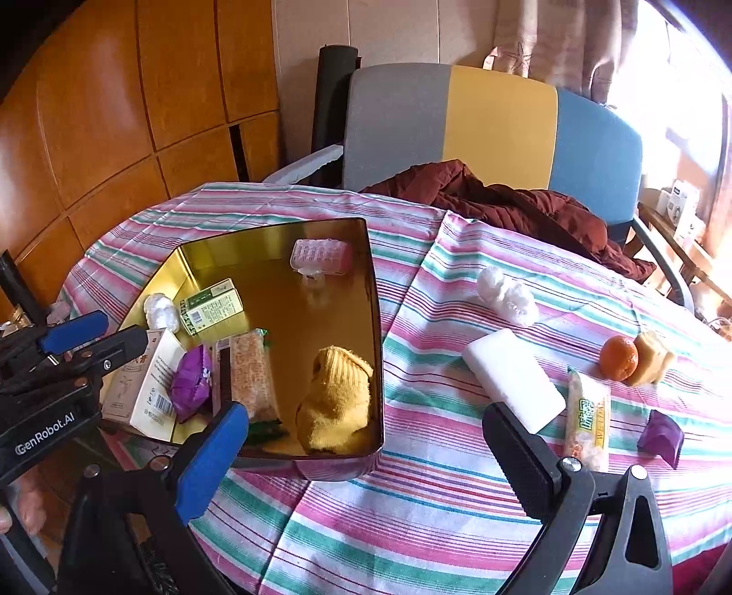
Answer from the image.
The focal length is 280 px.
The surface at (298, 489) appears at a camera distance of 17.0 centimeters.
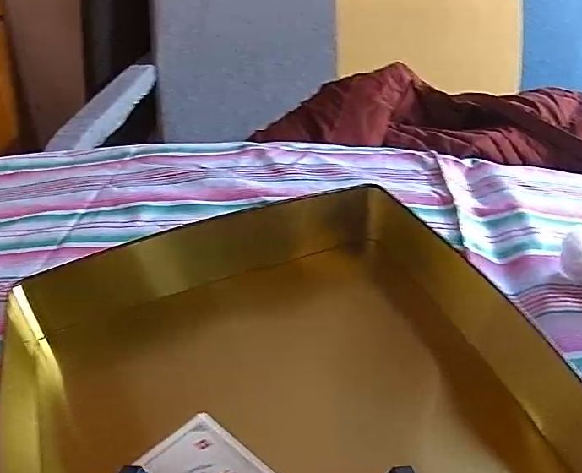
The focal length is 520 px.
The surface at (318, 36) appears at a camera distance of 99.6 centimeters.
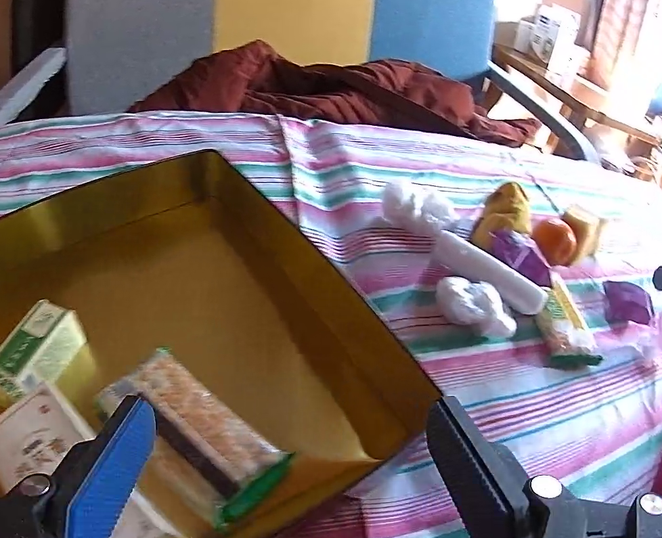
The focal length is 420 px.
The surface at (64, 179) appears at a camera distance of 36.2 centimeters.
